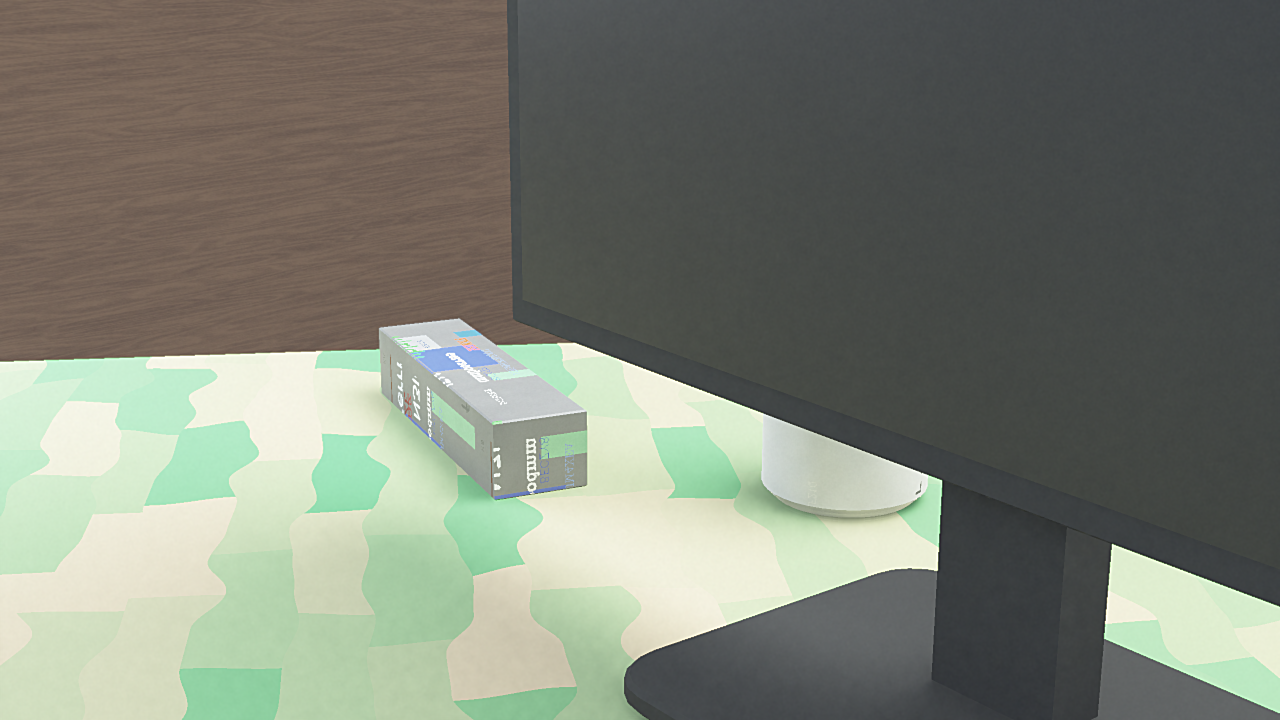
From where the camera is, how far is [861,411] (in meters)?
0.633

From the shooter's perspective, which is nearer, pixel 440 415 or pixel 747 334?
pixel 747 334

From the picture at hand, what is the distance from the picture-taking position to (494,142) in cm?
366.0

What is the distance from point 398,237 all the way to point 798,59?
2.976 metres

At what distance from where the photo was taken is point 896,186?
1.967ft

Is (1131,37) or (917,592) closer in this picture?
(1131,37)

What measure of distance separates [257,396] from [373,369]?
78 mm

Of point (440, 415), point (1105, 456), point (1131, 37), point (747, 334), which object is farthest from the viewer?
point (440, 415)

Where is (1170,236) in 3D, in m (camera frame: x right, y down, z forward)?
(0.155, -0.036, 0.515)

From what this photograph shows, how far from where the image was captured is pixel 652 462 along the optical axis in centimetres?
89.3

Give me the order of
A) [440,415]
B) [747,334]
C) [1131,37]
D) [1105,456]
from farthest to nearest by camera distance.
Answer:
[440,415], [747,334], [1105,456], [1131,37]

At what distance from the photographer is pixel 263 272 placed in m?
3.359

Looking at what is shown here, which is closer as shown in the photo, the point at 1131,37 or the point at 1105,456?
the point at 1131,37

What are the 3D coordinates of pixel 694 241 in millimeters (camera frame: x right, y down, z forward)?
(21, -46, 691)

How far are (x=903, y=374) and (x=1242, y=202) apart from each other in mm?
149

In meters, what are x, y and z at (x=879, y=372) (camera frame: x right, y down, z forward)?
(0.084, 0.004, 0.622)

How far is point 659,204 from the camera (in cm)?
70.5

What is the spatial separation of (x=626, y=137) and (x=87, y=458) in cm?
35.8

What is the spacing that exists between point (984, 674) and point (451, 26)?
3.047 m

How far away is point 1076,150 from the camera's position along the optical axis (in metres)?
0.537

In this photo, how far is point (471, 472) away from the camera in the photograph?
34.16 inches

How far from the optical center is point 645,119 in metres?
0.702

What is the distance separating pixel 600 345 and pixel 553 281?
4.0cm
